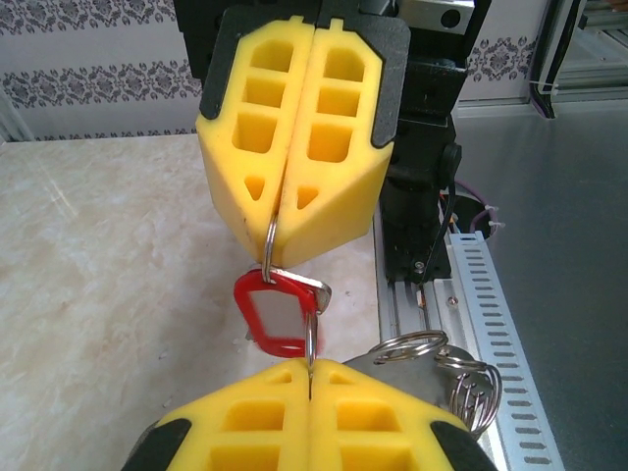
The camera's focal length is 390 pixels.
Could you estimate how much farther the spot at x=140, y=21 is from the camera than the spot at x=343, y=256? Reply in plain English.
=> Depth-wise, the spot at x=140, y=21 exceeds the spot at x=343, y=256 by 7.5 inches.
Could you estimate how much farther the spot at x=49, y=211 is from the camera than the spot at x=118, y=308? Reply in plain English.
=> Depth-wise, the spot at x=49, y=211 exceeds the spot at x=118, y=308 by 5.6 inches.
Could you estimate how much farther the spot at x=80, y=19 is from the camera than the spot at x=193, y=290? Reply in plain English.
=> Depth-wise, the spot at x=80, y=19 exceeds the spot at x=193, y=290 by 8.3 inches.
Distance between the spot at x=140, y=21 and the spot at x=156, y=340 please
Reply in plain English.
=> distance from the spot at x=140, y=21 to the spot at x=156, y=340 is roughly 21.6 inches
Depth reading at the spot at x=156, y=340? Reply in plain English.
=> Relative to the camera, the spot at x=156, y=340 sits at a depth of 15.7 inches.
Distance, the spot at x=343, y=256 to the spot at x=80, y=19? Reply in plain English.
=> From the spot at x=343, y=256 to the spot at x=80, y=19 it is 24.3 inches.
